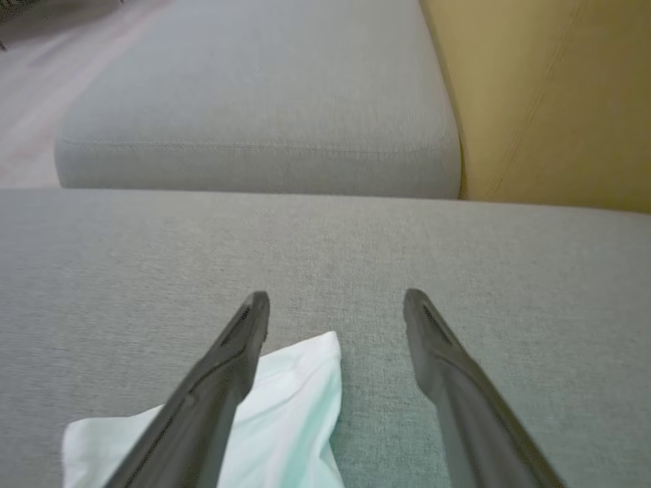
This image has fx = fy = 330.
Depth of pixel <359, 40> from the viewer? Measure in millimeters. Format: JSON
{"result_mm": 570}
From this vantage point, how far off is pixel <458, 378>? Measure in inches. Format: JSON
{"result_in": 2.8}
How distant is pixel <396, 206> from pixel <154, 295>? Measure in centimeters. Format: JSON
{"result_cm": 20.6}
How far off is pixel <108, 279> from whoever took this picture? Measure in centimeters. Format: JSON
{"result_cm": 24.3}
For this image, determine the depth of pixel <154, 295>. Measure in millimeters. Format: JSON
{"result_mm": 233}
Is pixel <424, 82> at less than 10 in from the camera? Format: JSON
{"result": false}
